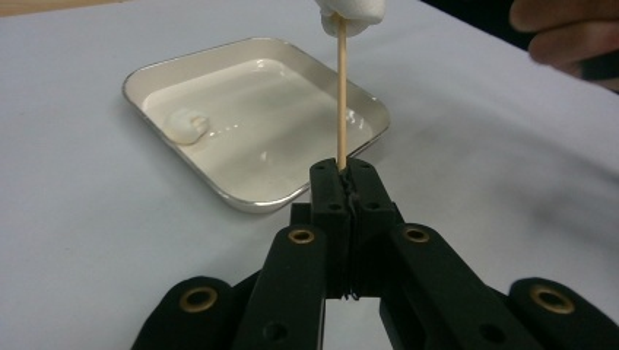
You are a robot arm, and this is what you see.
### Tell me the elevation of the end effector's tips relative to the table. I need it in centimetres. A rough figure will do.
7 centimetres

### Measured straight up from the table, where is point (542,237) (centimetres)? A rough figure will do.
0 centimetres

